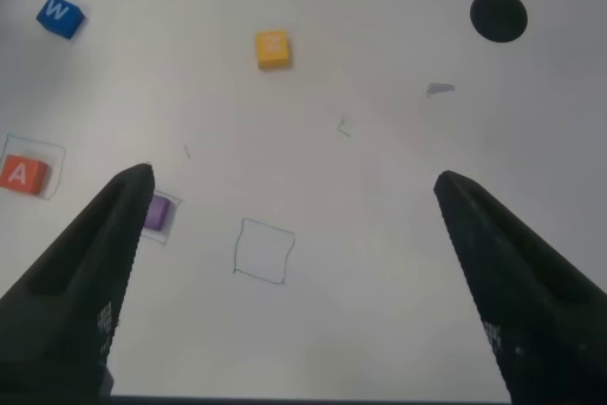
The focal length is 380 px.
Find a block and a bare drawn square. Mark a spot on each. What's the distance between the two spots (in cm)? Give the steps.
Block: pixel (60, 17), depth ≈ 35.6 cm
Bare drawn square: pixel (265, 243), depth ≈ 34.6 cm
Offset in the image plane ≈ 28.4 cm
Depth offset = 35.6 − 34.6 = 1.0 cm
Distance = √(offset in the image plane² + depth offset²) = √(28.4² + 1.0²) = 28.4 cm
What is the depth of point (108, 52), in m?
0.368
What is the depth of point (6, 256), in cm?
33.6
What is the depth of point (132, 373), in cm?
32.6
